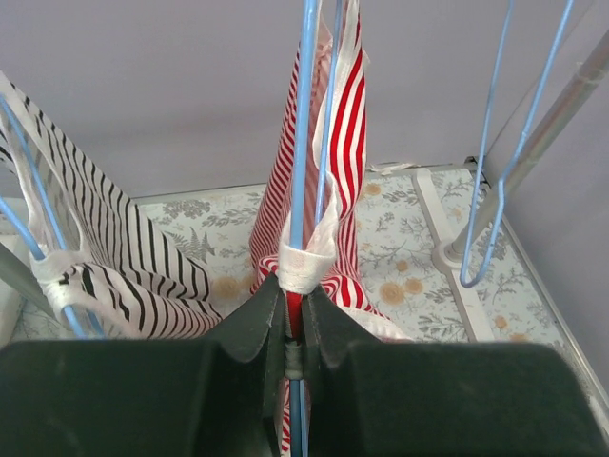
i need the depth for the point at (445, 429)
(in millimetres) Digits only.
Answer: 29
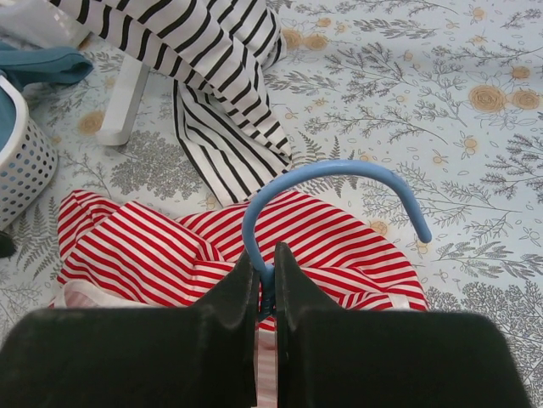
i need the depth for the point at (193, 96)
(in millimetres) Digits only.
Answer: 398
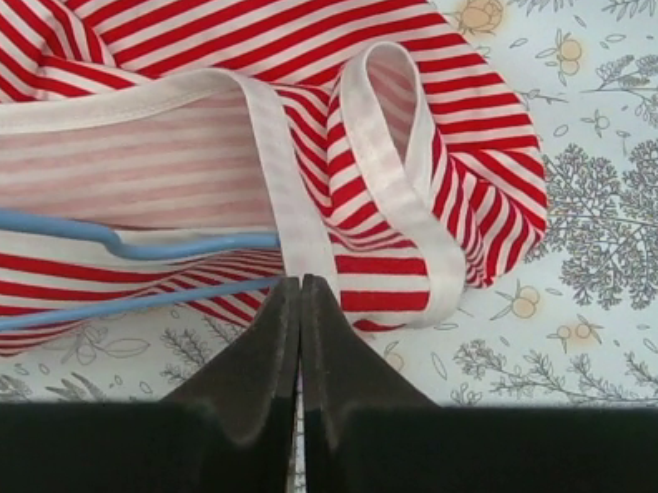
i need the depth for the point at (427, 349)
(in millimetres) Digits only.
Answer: 307
